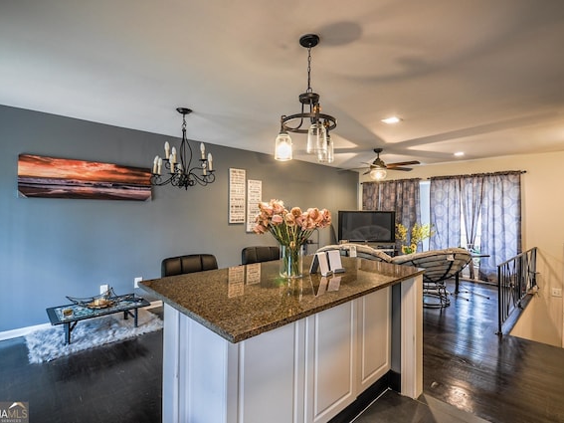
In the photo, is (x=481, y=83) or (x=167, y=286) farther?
(x=481, y=83)

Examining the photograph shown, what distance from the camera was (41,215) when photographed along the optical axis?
134 inches

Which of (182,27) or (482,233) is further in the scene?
(482,233)

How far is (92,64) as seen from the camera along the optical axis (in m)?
2.22

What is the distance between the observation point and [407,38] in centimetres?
182

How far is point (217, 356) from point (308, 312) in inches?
18.5

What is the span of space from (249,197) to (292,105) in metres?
2.56

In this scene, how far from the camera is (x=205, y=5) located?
156cm

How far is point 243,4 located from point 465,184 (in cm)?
584

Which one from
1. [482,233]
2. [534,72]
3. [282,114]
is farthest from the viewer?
[482,233]

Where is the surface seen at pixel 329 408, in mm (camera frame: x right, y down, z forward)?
(292, 1203, 1788)

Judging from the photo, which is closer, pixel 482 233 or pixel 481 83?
pixel 481 83

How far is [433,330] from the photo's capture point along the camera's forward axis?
3512 millimetres

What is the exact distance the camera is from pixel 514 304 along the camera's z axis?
14.1 feet

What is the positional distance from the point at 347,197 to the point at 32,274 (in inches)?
240

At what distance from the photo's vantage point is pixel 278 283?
1929 mm

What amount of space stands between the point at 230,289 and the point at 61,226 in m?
2.91

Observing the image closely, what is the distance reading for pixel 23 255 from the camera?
3281mm

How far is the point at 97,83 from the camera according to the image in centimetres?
256

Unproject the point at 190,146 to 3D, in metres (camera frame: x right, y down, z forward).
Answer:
(-1.41, -1.00, 4.52)

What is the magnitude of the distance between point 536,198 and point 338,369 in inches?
214

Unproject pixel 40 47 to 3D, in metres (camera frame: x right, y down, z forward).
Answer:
(-1.64, -1.11, 2.00)

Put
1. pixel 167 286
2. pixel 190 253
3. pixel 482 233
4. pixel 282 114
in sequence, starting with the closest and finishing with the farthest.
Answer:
pixel 167 286 → pixel 282 114 → pixel 190 253 → pixel 482 233
